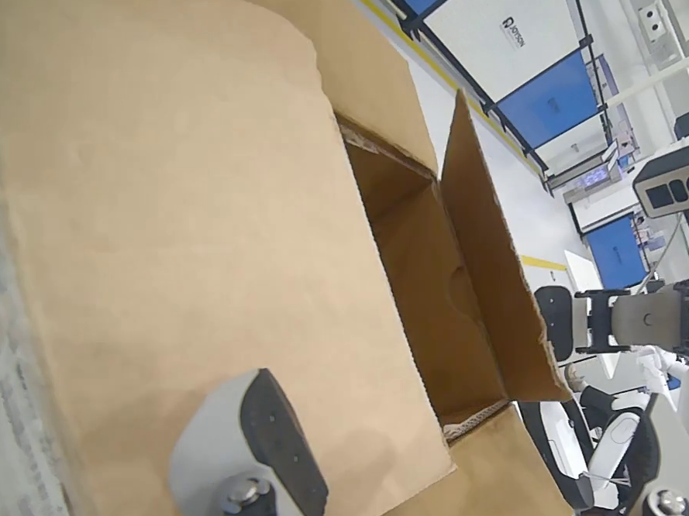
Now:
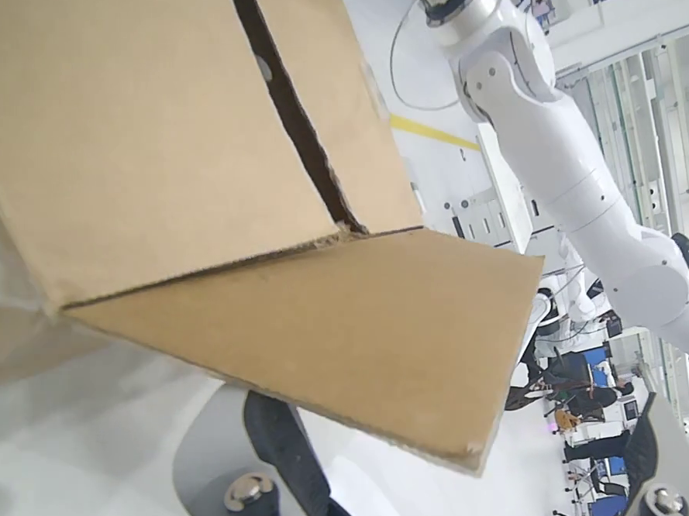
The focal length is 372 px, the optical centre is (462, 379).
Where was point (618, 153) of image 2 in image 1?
out of view
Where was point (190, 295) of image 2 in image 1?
out of view
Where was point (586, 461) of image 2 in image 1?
out of view
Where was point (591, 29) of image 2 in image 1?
hidden
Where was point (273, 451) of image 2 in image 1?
on the gripper
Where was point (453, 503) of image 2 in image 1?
out of view
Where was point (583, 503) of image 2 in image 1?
out of view
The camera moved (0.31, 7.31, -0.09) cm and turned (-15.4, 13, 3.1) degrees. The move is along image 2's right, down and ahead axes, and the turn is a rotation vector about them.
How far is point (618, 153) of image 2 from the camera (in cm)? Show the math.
In image 1: out of view, so can't triangulate
Estimated depth ~ 576.6 cm
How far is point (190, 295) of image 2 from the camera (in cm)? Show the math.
In image 1: out of view, so can't triangulate
Estimated depth ~ 12.0 cm
